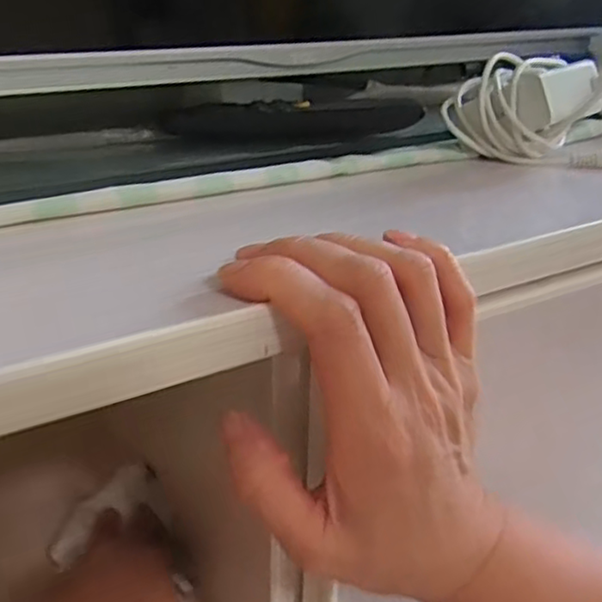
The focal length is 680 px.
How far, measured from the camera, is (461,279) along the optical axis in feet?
0.788

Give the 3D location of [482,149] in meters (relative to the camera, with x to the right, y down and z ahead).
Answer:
(0.104, -0.087, 0.392)

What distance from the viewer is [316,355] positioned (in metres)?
0.210

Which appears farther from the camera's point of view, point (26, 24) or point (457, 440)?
point (26, 24)

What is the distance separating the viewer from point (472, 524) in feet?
0.812

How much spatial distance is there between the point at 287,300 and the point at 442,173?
22.6 centimetres

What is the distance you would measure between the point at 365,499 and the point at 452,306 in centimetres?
7.3

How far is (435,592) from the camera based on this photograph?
0.245 m

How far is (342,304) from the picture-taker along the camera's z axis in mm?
206

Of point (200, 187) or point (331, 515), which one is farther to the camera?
point (200, 187)

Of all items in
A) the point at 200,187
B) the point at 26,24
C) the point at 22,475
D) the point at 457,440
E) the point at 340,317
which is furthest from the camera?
the point at 26,24

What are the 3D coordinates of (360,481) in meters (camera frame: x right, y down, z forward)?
(0.019, 0.057, 0.216)

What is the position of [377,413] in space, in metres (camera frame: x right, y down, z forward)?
(0.024, 0.035, 0.212)

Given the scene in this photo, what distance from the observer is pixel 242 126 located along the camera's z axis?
1.219 ft

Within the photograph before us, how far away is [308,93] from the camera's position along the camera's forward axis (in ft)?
1.520

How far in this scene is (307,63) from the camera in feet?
1.341

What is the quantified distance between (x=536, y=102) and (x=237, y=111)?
0.158m

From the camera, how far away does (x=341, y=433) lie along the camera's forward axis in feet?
0.706

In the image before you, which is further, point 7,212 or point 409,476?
point 7,212

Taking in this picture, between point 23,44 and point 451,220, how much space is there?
2.625 ft

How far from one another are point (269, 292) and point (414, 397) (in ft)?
0.193

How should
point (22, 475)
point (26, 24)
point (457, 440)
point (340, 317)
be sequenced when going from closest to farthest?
point (340, 317), point (457, 440), point (22, 475), point (26, 24)

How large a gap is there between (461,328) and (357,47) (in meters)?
0.228
